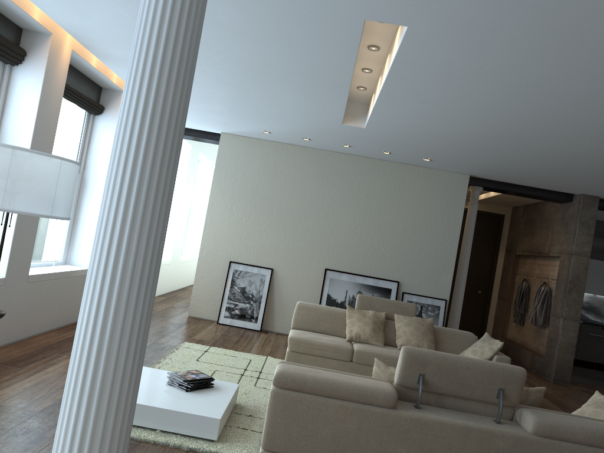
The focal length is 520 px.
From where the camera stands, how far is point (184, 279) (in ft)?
39.0

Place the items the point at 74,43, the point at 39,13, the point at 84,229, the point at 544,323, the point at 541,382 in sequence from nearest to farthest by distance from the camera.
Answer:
the point at 39,13 < the point at 74,43 < the point at 84,229 < the point at 541,382 < the point at 544,323

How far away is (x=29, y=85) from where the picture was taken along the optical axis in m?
4.91

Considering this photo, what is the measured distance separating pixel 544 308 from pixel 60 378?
7.57 m

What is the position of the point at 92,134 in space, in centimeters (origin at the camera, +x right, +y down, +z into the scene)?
(-270, -119, 675)

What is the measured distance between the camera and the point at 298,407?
312 centimetres

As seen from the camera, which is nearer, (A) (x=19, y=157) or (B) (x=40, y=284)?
(A) (x=19, y=157)

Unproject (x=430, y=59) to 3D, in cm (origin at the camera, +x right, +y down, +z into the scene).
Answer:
(97, -125, 393)

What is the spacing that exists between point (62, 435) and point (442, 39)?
3272 mm

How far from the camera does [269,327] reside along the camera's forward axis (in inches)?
326

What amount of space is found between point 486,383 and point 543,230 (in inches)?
275

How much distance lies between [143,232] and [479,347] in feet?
18.7

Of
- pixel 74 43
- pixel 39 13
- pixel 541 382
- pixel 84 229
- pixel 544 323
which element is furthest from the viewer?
pixel 544 323

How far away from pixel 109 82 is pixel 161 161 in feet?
18.8

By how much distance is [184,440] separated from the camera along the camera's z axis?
3528 mm

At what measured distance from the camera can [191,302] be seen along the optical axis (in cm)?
833

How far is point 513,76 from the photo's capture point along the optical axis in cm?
397

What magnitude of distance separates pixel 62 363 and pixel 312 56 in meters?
3.54

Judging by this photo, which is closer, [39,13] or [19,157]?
[19,157]

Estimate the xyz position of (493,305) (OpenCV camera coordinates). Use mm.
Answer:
(4056, 1681, 11084)

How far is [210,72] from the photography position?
5.24 m

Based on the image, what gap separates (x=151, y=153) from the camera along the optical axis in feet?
4.13

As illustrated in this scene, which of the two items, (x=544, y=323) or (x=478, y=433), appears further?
(x=544, y=323)
